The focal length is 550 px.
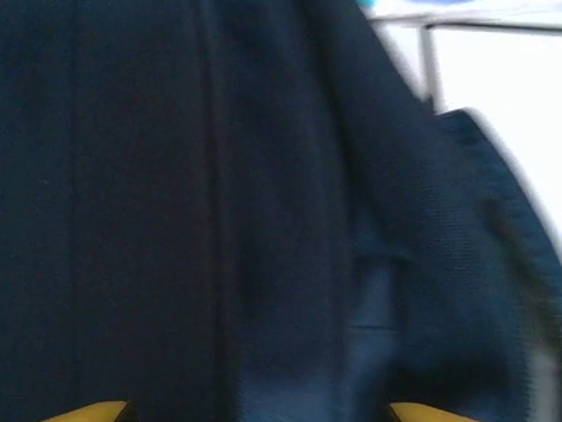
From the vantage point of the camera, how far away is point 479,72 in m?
0.221

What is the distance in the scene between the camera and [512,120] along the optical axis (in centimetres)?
22.0

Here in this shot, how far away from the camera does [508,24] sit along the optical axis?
0.751 feet

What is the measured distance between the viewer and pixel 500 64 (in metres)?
0.224

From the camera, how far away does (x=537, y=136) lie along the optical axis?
0.221 metres

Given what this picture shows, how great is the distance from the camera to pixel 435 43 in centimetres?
21.8

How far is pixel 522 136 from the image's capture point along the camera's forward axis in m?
0.219

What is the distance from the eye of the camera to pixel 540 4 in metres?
0.234
